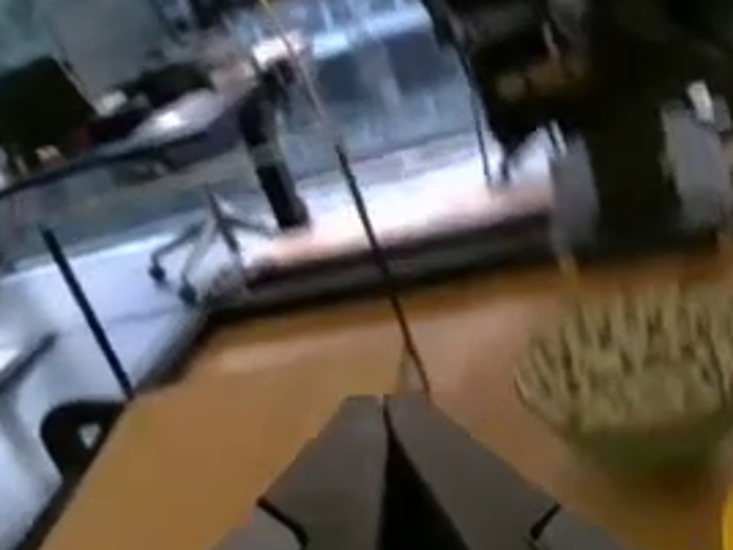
Q1. Compute the norm of the vector from point (321,173) to point (411,450). (in inches)
A1. 117.1

Q2. Which is the closer of the two, point (644,469) or point (20,433)?
A2. point (644,469)

Q3. By how much does the camera's distance to point (108,258) exceed its distance to point (411,450)? (in inches)
A3. 142.9

Q4. Between point (72,441) and point (20,433), how far is it? (in inches)
A4. 88.3

Q5. Along the viewing direction, how far away is point (72,441)? (in inches)
A5. 25.6

